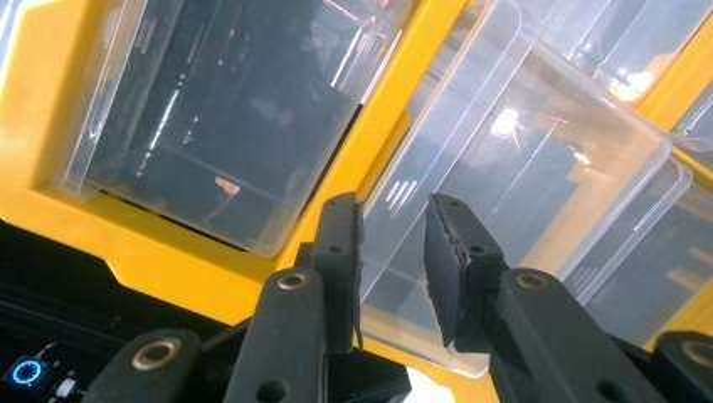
Range to the surface at (258, 204) (meters)? Roughly is fine.
0.14
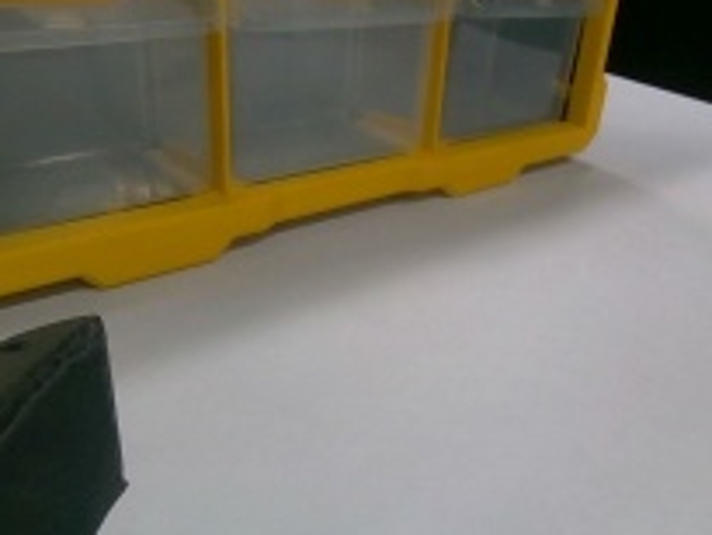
Range to the surface at (387, 515) (meters)? Roughly is fine.
0.20
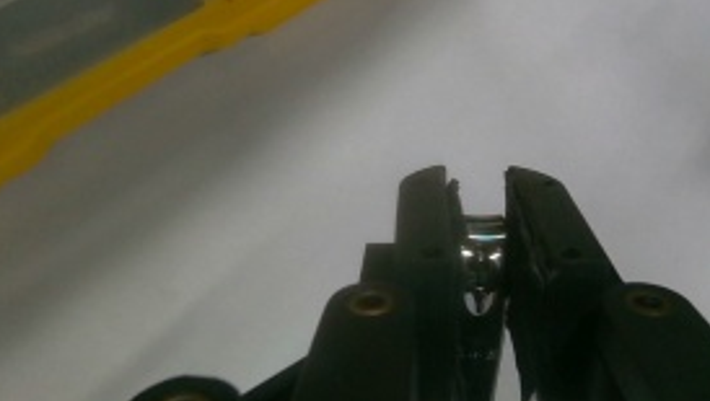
Range to the surface at (247, 143) (meters)? Roughly is fine.
0.27
